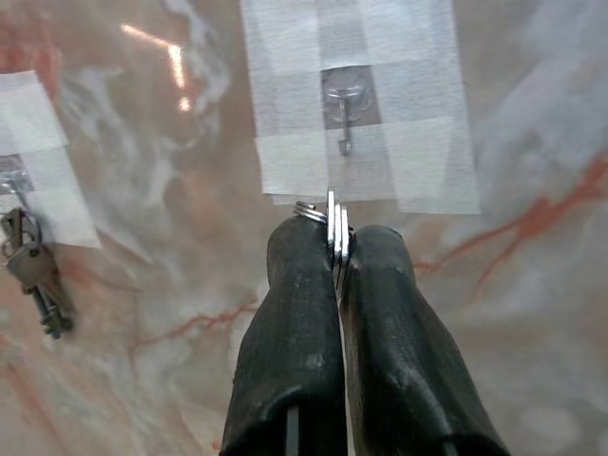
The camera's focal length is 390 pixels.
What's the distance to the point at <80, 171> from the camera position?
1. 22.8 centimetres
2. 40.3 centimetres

1.

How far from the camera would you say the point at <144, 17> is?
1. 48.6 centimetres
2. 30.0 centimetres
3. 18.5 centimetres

3.

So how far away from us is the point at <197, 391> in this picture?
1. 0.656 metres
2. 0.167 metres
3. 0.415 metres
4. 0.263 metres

4.

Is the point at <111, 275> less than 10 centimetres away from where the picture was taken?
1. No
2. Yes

1.

